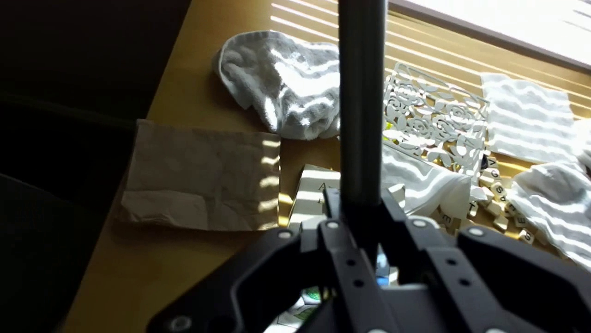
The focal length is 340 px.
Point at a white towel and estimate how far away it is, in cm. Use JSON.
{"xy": [548, 195], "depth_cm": 50.9}
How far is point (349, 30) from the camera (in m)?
0.127
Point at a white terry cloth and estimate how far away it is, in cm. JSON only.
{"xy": [275, 70], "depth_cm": 44.3}
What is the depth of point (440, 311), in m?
0.087
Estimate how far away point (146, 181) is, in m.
0.380
